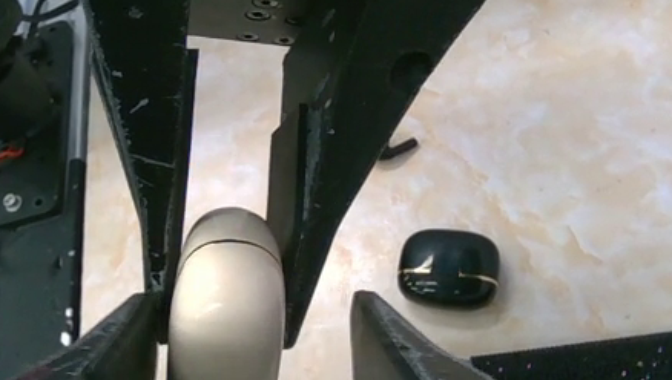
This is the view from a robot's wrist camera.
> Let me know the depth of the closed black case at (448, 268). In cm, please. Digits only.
36.0
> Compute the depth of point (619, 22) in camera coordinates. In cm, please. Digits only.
44.8
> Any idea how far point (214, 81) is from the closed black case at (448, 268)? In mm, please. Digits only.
242
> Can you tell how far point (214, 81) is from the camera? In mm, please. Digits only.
501
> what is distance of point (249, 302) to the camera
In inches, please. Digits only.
4.8
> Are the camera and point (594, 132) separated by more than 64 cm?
No.
